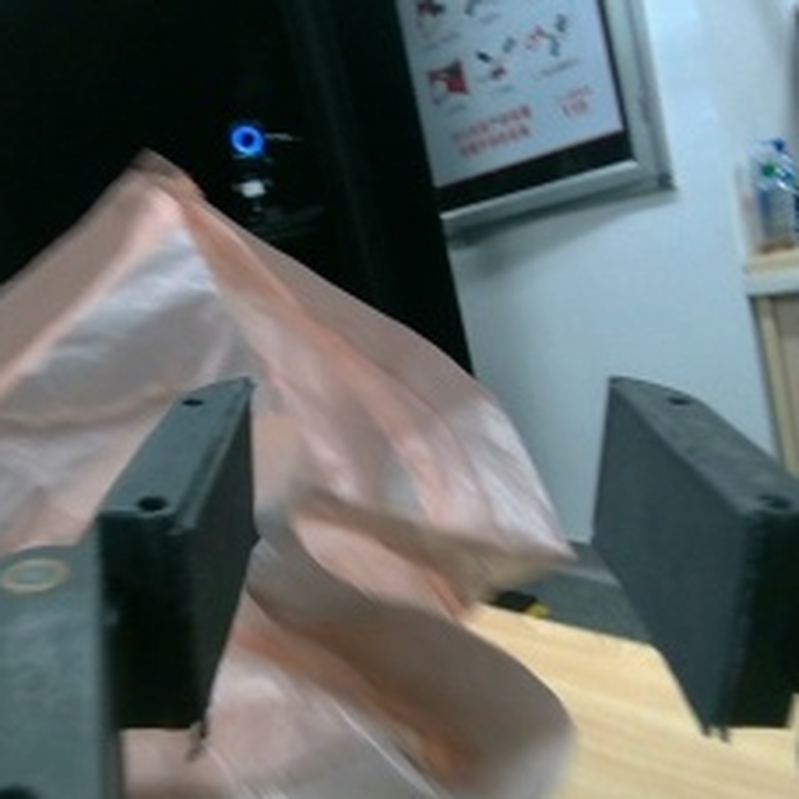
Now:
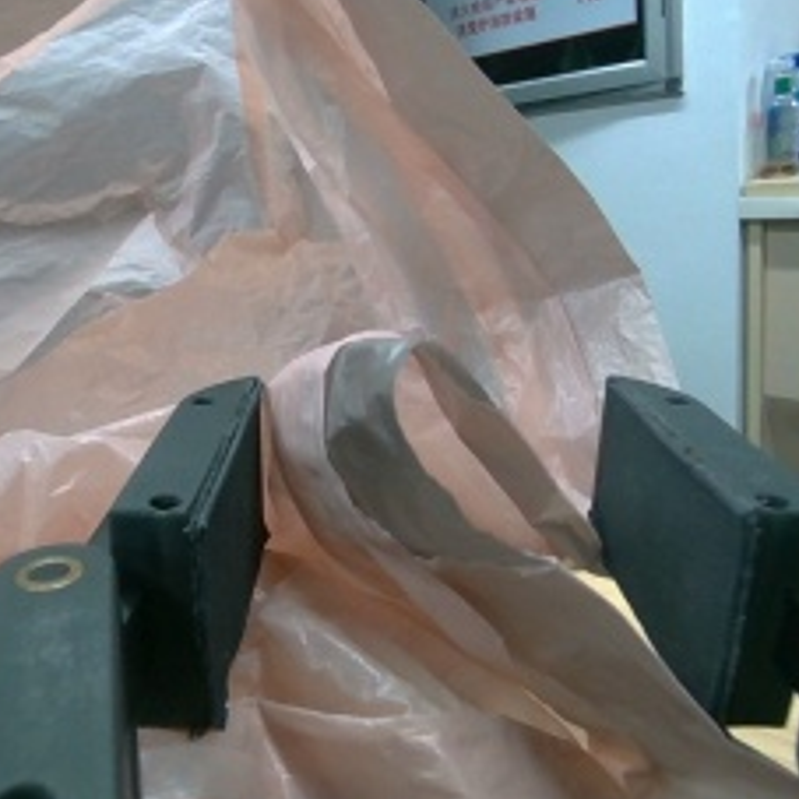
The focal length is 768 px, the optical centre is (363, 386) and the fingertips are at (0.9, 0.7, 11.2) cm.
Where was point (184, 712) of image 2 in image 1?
[171, 716]
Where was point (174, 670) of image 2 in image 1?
[161, 675]
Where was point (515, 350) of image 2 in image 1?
[423, 467]
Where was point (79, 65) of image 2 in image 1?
[121, 310]
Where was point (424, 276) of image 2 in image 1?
[348, 425]
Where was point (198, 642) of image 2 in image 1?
[185, 645]
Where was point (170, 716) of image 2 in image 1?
[157, 719]
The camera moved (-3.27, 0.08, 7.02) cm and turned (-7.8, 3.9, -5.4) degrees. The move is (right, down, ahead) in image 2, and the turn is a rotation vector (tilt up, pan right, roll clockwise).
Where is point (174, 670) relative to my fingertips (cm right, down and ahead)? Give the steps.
Match in image 1: (161, 675)
Lens distortion: small
With the camera's turn undone = (161, 675) rotated by (7.8, -3.9, 5.4) degrees = (92, 544)
Shift in y = 544 − 670 = -126 px
Pixels from centre = 544 − 386 = 158 px
Depth = (focal length × move down − pixels from centre × move ahead) ÷ shift = (768 × 0.08 − 158 × 7.02) ÷ (-126) = (61.44 − 1109.16) ÷ (-126) = -1047.72 ÷ (-126) = 8.3 cm
Right of the camera = (x − centre x) × depth ÷ focal length = (174 − 363) × 8.3 ÷ 768 = -2.0 cm
Down from the camera = (y − centre y) × depth ÷ focal length = (670 − 386) × 8.3 ÷ 768 = 3.1 cm
From the fingertips = (right, down, depth) − fingertips = (-2.0, 3.1, 8.3) − (0.9, 0.7, 11.2) = (-2.9, 2.4, -2.9) cm
Would the fingertips close on that exact spot? maybe
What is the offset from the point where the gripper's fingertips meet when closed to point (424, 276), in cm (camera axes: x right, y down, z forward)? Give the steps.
Match in image 1: (348, 425)
Lens distortion: small
With the camera's turn undone = (348, 425) rotated by (7.8, -3.9, 5.4) degrees = (297, 316)
Shift in x = 297 − 424 = -127 px
Pixels from centre = 297 − 363 = -66 px
Depth = (focal length × move right − pixels from centre × move ahead) ÷ shift = (768 × (-3.27) − (-66) × 7.02) ÷ (-127) = (-2511.36 − (-463.32)) ÷ (-127) = -2048.04 ÷ (-127) = 16.1 cm
Right of the camera = (x − centre x) × depth ÷ focal length = (424 − 363) × 16.1 ÷ 768 = 1.3 cm
Down from the camera = (y − centre y) × depth ÷ focal length = (276 − 386) × 16.1 ÷ 768 = -2.3 cm
From the fingertips = (right, down, depth) − fingertips = (1.3, -2.3, 16.1) − (0.9, 0.7, 11.2) = (0.4, -3.0, 4.9) cm
Would the fingertips close on that exact spot? no
